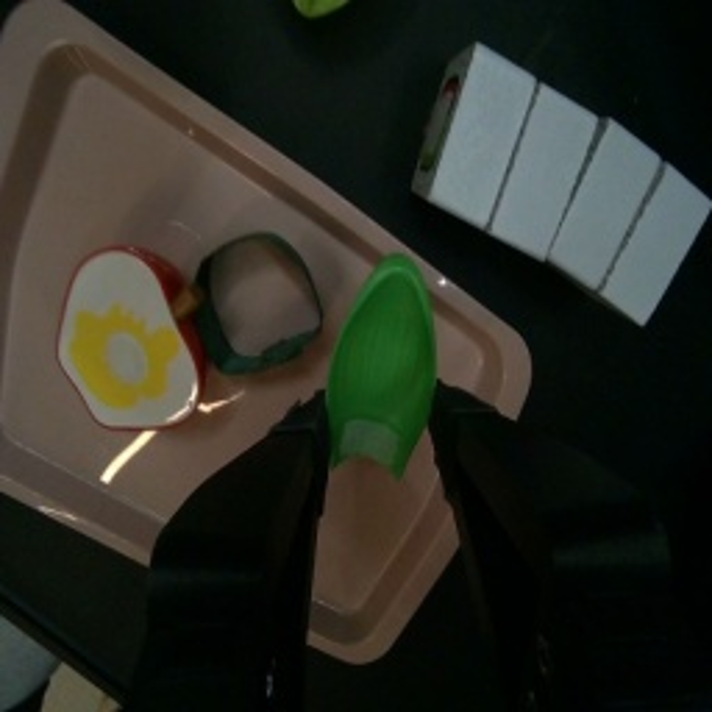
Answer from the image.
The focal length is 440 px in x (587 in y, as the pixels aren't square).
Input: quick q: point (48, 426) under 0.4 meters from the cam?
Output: Yes
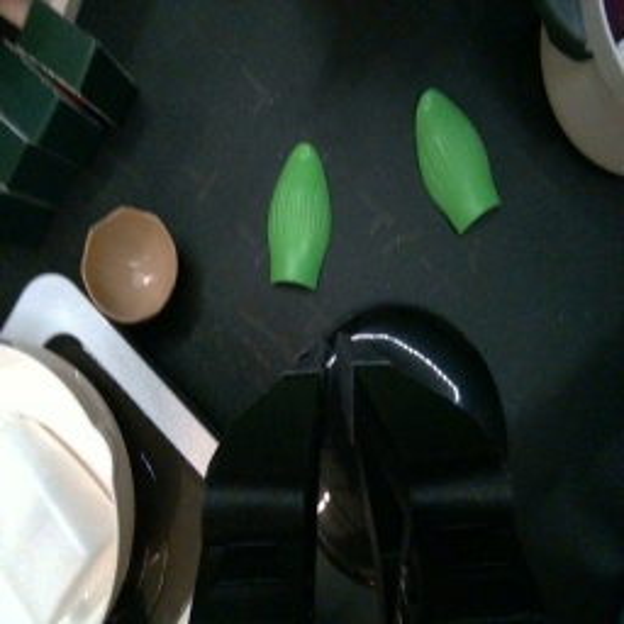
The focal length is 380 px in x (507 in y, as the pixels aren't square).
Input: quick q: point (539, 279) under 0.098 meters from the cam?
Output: No
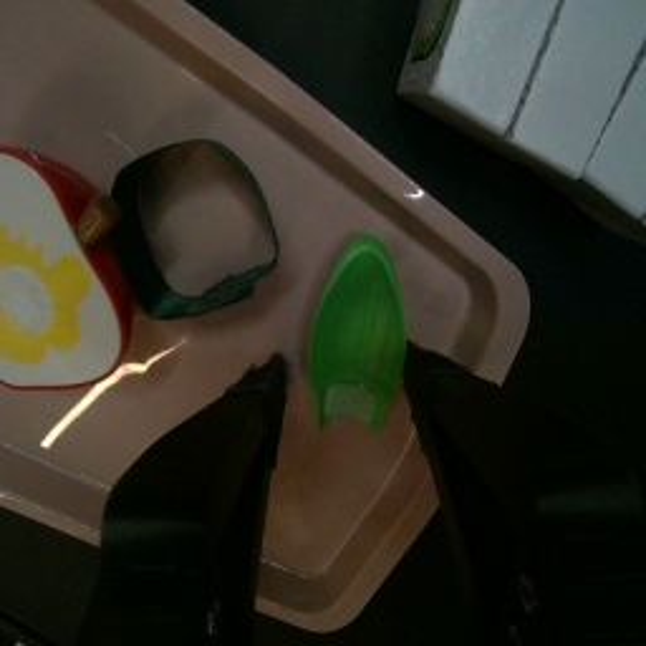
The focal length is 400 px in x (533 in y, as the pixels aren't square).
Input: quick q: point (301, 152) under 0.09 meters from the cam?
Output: No
